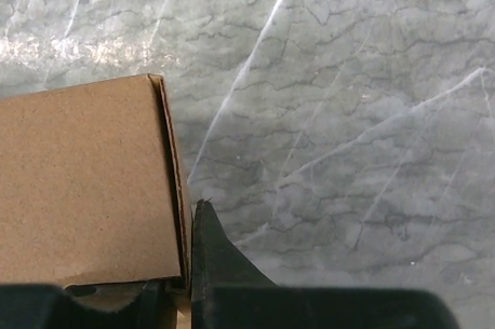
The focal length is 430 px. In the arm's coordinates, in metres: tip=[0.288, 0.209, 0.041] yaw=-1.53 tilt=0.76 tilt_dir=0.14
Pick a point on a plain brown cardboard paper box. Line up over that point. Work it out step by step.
Plain brown cardboard paper box: pixel (57, 186)
Where the gripper would land: (199, 193)
Gap right in the picture ≈ -0.020 m
Gap up in the picture ≈ 0.019 m
Picture right, in the arm's axes = (cos(yaw), sin(yaw)) = (cos(-1.53), sin(-1.53)) = (0.041, -0.999)
Picture up, in the arm's axes = (-sin(yaw), cos(yaw)) = (0.999, 0.041)
Move = gap right * picture right + gap up * picture up = -0.020 * (0.041, -0.999) + 0.019 * (0.999, 0.041) = (0.018, 0.021) m
Goal = tip + move = (0.288, 0.209) + (0.018, 0.021) = (0.306, 0.230) m
Length of the move = sqrt(0.018^2 + 0.021^2) = 0.028 m
Lined up to begin with (within 0.02 m)? 0.028 >= 0.02, so no
